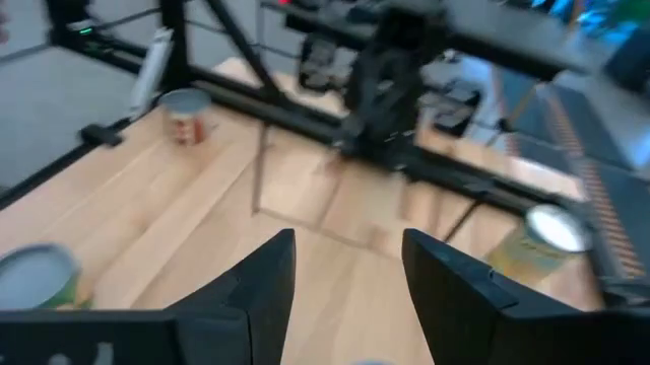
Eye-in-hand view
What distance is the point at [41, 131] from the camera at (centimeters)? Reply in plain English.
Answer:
The distance between the lens and the point at [41, 131] is 150.8 centimeters.
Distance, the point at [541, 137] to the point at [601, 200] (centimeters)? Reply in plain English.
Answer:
The estimated distance from the point at [601, 200] to the point at [541, 137] is 69.9 centimeters.
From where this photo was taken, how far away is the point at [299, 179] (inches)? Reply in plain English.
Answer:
From the lens, the point at [299, 179] is about 19.5 inches away.
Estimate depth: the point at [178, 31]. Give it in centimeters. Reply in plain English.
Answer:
The estimated depth of the point at [178, 31] from the camera is 52.5 centimeters.
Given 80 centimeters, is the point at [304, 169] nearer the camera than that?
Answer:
Yes.
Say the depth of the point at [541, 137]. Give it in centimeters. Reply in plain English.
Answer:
Seen from the camera, the point at [541, 137] lies at a depth of 271.5 centimeters.
